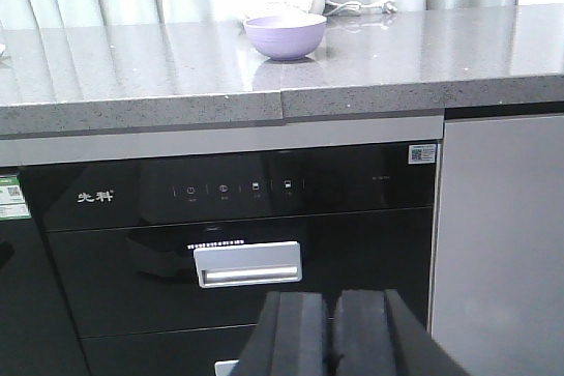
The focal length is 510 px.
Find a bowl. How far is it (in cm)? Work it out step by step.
Position in the image: (284, 37)
Edges: (250, 41), (323, 33)
Size in the image = sqrt((323 - 250)^2 + (41 - 33)^2) = 73 px
Actual size ≈ 11.5 cm
Distance from the camera = focal length * actual size / size in the image = 510 * 11.5 / 73 = 80.3 cm
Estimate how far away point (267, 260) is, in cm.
81.6
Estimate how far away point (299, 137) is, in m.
0.721
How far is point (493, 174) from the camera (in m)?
0.769
